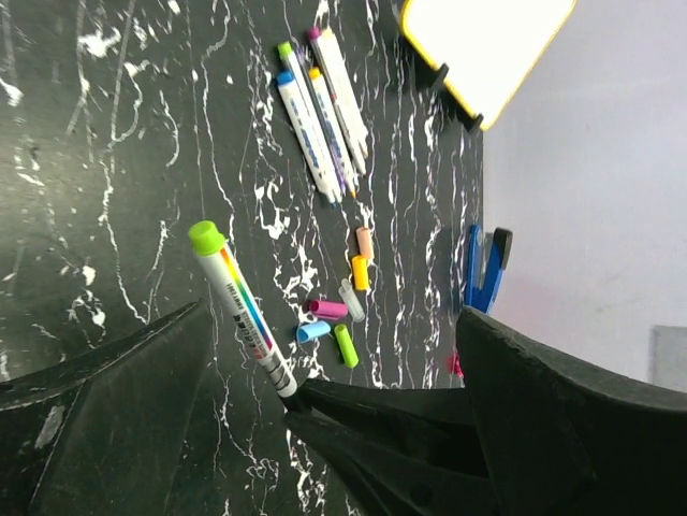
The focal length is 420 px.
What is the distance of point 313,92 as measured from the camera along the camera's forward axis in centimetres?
32.2

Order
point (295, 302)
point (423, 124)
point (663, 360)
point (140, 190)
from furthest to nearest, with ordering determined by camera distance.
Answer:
point (663, 360) > point (423, 124) > point (295, 302) > point (140, 190)

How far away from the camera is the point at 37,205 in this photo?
0.181 metres

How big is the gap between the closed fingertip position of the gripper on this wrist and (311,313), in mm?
198

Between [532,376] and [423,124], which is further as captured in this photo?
[423,124]

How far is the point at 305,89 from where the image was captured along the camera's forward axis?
0.310 meters

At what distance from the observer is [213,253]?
0.452 ft

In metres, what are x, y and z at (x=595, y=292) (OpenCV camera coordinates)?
(0.429, 0.053, 0.690)

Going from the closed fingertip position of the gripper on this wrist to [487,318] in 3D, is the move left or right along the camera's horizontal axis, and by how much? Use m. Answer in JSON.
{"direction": "right", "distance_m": 0.047}

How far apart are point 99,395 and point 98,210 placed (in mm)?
150

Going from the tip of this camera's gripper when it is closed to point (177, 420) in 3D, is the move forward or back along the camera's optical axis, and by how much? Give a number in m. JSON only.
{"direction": "back", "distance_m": 0.030}

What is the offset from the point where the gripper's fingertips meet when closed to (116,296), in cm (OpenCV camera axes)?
(-10.9, -0.1, 6.3)

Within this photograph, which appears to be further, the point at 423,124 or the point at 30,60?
the point at 423,124

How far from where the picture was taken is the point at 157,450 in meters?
0.106

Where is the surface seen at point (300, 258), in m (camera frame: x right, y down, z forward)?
(-0.028, -0.002, 0.329)

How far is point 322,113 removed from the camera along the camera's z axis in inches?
13.07

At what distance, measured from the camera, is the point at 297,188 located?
325 mm

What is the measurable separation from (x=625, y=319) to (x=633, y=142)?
0.278 m

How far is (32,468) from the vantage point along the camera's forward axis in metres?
0.064

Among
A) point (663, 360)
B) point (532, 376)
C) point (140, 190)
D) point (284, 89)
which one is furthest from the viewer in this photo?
point (663, 360)

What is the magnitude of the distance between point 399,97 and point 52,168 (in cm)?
36.2

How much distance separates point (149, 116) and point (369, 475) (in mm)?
208

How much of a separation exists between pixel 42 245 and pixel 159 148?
77 mm

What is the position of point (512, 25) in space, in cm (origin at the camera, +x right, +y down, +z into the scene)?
(21.6, -28.7, 50.8)

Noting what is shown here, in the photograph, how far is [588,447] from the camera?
0.227ft

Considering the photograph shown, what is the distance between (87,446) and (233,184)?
21.3 cm

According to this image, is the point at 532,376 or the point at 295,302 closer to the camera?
the point at 532,376
